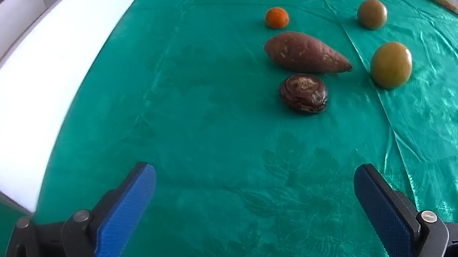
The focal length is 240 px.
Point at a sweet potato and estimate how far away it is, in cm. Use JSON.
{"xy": [296, 52], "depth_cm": 23.2}
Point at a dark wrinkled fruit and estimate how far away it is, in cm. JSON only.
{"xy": [302, 92], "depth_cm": 20.4}
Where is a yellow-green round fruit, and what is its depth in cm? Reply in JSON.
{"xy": [391, 62], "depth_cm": 21.8}
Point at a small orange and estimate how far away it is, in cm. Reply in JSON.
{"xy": [276, 18], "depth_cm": 30.3}
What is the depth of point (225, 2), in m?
0.373
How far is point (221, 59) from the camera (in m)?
0.266
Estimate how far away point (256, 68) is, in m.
0.257
